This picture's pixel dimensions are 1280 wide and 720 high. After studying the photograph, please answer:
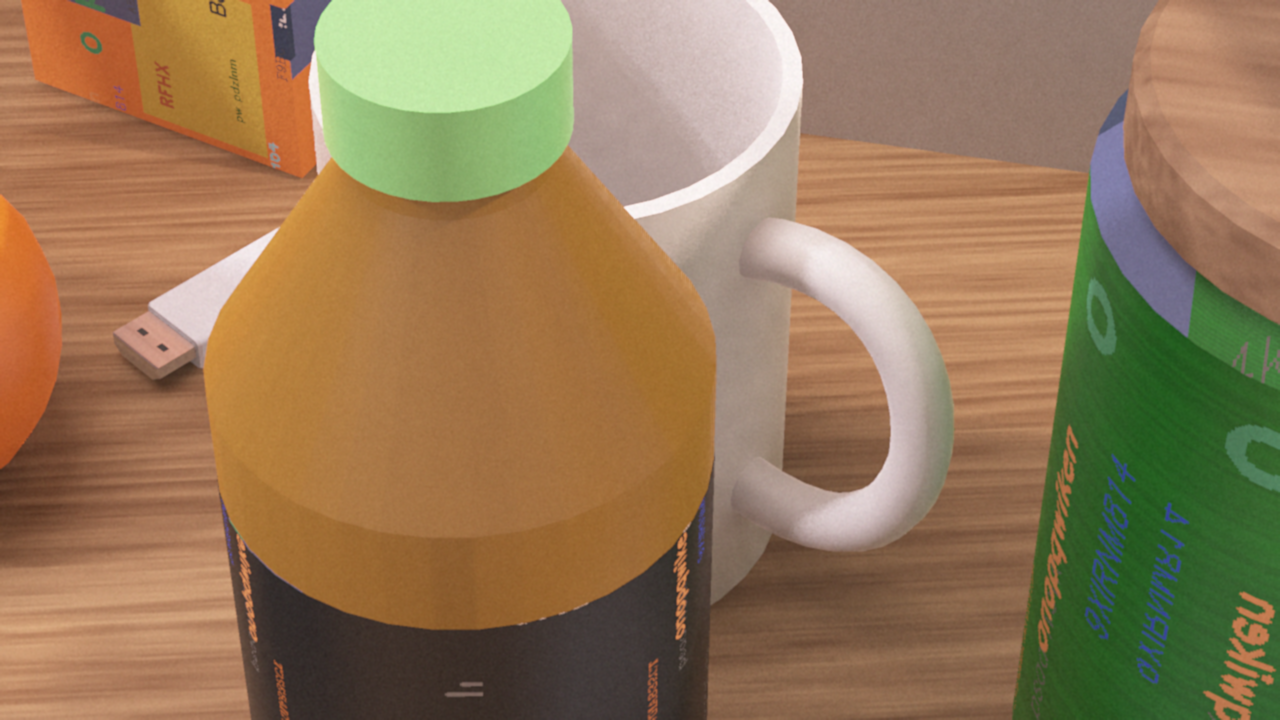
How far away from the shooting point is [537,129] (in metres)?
0.323

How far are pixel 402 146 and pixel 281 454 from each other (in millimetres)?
45

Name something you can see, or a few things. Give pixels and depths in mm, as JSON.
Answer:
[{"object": "bottle", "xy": [463, 401], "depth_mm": 332}]

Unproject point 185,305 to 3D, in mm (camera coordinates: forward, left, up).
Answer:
(529, 86, 10)

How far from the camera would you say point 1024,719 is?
17.35 inches

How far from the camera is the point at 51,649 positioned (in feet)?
1.560

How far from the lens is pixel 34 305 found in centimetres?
47.9

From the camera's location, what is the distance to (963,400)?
521mm

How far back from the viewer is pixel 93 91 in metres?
0.584

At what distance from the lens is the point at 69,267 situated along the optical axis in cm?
54.8

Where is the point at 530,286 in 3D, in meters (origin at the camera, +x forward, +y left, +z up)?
(0.332, 0.013, 0.009)

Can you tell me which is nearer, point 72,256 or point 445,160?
point 445,160

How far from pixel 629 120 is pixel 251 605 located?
15.3cm

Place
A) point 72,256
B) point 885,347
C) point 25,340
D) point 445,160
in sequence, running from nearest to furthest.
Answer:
point 445,160
point 885,347
point 25,340
point 72,256

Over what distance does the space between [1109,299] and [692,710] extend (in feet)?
0.266

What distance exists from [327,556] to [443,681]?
24 millimetres

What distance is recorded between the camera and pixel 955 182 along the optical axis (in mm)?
569

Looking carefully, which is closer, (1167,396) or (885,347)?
(1167,396)
